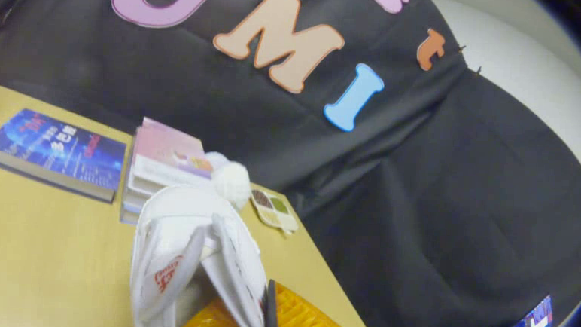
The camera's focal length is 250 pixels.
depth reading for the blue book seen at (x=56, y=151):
28.2cm
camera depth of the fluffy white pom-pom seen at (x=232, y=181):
49.9cm
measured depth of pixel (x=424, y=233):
93.5cm
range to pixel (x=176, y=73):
61.0cm
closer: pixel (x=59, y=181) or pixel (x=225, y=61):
Pixel (x=59, y=181)
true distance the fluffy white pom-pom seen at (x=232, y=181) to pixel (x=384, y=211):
81.6cm
